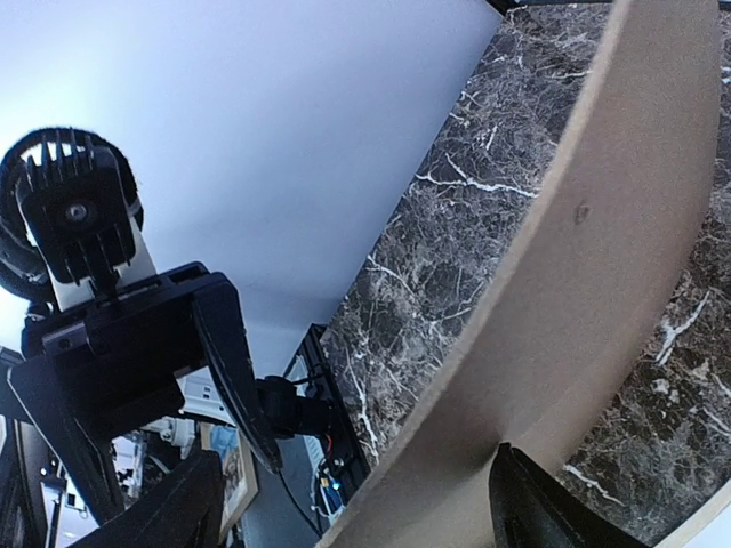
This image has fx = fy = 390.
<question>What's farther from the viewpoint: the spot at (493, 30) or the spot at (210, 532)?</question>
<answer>The spot at (493, 30)</answer>
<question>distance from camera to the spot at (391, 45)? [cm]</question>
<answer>56.2 cm</answer>
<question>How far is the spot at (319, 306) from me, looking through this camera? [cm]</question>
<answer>75.9 cm</answer>
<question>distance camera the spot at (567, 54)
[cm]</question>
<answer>39.9 cm</answer>
